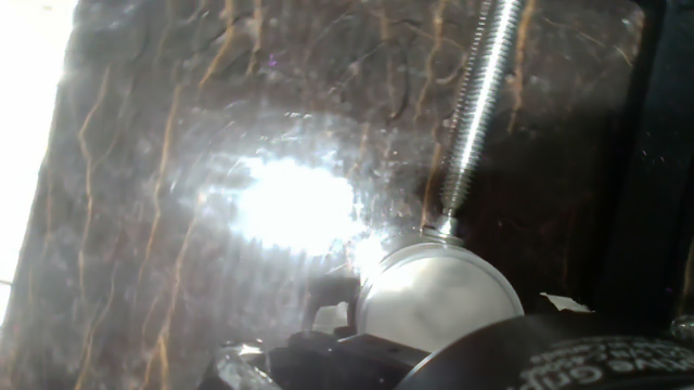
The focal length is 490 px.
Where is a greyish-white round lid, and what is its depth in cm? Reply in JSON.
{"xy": [439, 294], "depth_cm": 20.2}
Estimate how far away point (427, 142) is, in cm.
27.2
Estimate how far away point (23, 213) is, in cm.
27.4
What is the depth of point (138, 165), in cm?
27.3
